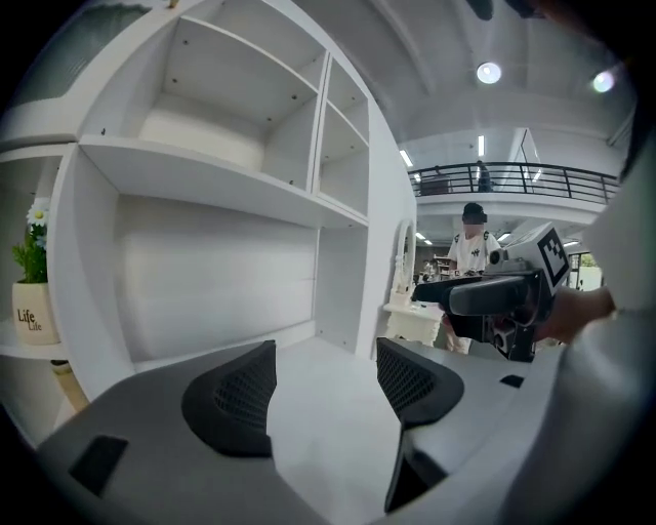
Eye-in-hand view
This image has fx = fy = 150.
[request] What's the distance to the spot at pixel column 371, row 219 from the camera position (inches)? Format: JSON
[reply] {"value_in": 22}
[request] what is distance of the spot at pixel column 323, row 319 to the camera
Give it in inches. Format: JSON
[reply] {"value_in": 27}
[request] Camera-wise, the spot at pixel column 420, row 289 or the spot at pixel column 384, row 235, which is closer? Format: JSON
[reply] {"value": "spot at pixel column 420, row 289"}
